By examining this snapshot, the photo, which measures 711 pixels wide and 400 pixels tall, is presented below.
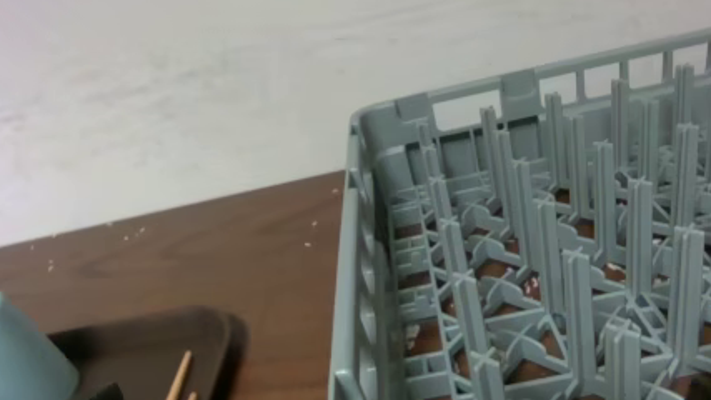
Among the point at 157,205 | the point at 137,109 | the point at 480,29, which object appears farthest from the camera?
the point at 157,205

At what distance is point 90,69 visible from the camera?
1.919 ft

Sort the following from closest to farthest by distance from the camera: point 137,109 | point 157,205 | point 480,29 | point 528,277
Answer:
point 528,277 → point 480,29 → point 137,109 → point 157,205

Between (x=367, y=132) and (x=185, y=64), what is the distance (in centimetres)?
22.9

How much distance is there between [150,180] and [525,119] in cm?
41.9

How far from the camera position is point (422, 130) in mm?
477

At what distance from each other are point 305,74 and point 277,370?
32.7 cm

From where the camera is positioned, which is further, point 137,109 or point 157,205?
point 157,205

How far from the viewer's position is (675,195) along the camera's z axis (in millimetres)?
327

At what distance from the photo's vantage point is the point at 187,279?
497 millimetres

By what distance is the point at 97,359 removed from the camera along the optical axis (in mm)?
420

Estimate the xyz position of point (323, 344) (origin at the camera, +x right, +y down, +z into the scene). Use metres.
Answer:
(-0.021, 0.098, 0.367)

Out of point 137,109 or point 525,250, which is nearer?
point 525,250

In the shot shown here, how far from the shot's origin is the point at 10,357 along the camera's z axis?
1.171ft

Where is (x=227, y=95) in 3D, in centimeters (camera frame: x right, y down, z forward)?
(-13.3, -10.9, 58.9)

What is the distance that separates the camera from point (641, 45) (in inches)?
17.32

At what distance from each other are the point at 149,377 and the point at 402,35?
386 mm

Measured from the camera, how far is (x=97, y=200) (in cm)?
65.1

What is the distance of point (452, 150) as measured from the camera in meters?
0.489

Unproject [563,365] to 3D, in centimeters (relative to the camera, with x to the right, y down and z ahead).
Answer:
(11.1, 8.8, 27.4)

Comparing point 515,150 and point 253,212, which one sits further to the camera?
point 253,212

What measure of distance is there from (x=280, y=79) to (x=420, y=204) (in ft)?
0.703

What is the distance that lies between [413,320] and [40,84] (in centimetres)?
48.0
